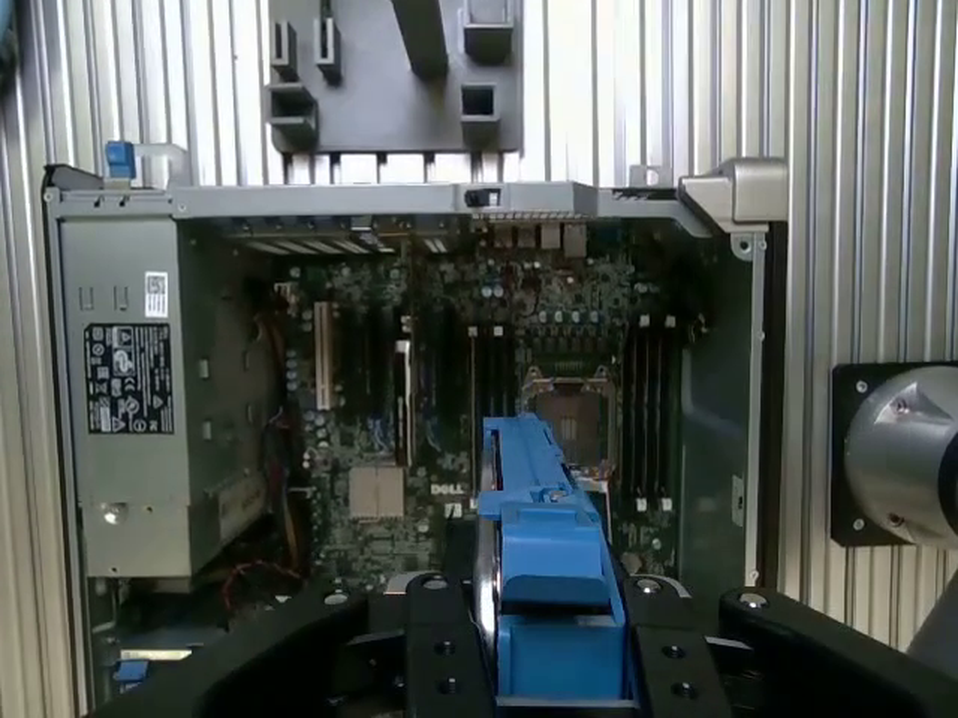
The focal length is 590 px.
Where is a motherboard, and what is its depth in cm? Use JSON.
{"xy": [413, 340], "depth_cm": 41.4}
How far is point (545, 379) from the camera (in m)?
0.478
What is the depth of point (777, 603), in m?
0.098
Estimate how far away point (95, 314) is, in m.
0.331
